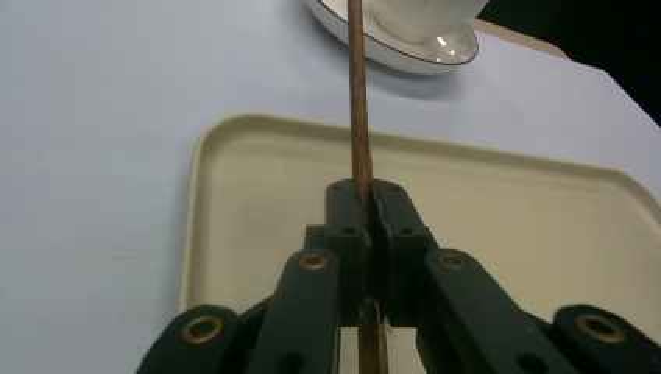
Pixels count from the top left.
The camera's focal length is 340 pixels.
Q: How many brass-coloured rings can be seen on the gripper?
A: Four
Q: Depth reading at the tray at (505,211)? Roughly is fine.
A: Around 0.23 m
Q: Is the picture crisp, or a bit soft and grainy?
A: A bit soft and grainy
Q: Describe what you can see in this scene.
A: A dark gripper holds a thin brown wooden stick above a beige tray on a pale surface. Behind the tray is a white dish with a dark rim, with a pale, translucent vessel on it. The top right corner of the view is very dark.
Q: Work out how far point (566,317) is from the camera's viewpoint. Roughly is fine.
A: Around 0.06 m
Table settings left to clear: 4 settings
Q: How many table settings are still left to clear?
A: 4 settings
